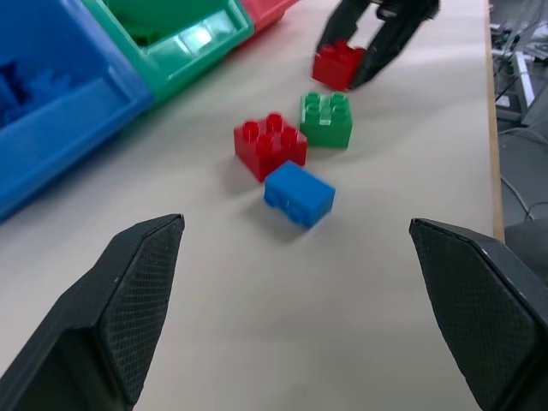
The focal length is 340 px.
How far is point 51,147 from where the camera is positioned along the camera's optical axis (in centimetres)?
16.2

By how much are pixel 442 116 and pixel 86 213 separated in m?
0.235

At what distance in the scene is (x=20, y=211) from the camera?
0.588 ft

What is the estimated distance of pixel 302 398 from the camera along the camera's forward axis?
11.4 centimetres

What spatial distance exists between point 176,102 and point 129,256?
0.207m

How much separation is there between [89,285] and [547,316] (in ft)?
0.269

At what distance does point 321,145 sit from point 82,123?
5.33 inches

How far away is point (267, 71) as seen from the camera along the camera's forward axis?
28.1 cm

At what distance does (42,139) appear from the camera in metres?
0.159

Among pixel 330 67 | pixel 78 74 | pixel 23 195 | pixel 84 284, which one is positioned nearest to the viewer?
pixel 84 284

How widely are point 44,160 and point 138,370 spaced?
0.133 metres

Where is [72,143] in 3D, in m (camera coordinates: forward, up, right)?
(0.168, 0.032, -0.101)

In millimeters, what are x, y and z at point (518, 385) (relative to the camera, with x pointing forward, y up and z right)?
(61, -33, 45)

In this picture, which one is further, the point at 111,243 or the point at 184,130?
the point at 184,130

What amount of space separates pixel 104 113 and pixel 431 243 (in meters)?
0.171

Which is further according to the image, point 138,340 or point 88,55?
point 88,55

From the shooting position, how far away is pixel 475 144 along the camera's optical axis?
0.216m

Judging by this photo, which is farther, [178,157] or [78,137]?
[178,157]

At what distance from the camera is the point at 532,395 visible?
2.38 inches

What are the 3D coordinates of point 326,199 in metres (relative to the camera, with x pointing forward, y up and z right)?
(0.168, 0.003, 0.026)

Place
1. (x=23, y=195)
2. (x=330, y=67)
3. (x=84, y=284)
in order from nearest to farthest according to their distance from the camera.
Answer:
(x=84, y=284), (x=23, y=195), (x=330, y=67)

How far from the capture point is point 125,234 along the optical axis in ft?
0.260

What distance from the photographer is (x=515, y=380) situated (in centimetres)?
6.1
